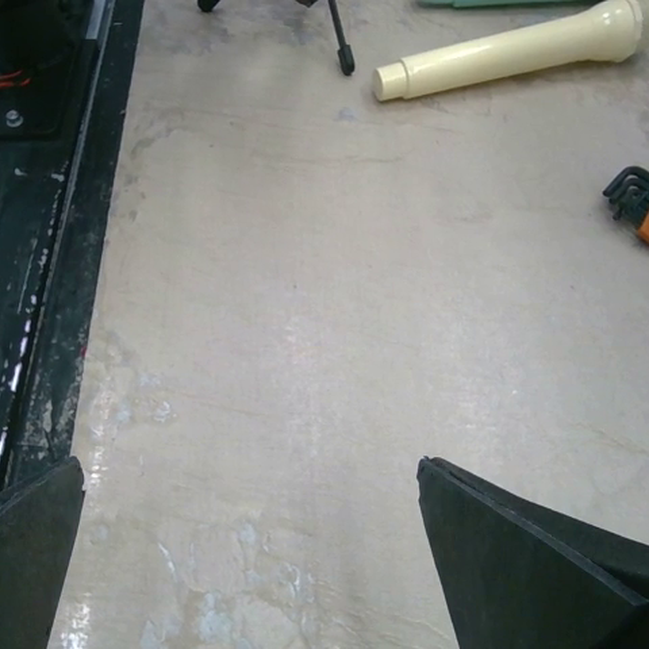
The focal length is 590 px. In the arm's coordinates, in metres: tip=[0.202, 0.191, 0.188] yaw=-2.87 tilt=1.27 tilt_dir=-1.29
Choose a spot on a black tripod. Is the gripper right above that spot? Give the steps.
Black tripod: pixel (342, 53)
Where the gripper would land: (267, 579)
Offset right in the image ≈ 0.072 m
Offset up in the image ≈ 0.404 m
Image right, in the arm's axes = (cos(yaw), sin(yaw)) = (cos(-2.87), sin(-2.87)) = (-0.963, -0.268)
Image up, in the arm's axes = (-sin(yaw), cos(yaw)) = (0.268, -0.963)
Move = offset right × image right + offset up × image up = 0.072 × (-0.963, -0.268) + 0.404 × (0.268, -0.963) = (0.039, -0.408) m
New position = tip + move = (0.202, 0.191) + (0.039, -0.408) = (0.241, -0.217) m
Length of the move = √(0.039² + (-0.408)²) = 0.410 m
Lined up (within 0.02 m)? 0.410 ≥ 0.02, so no
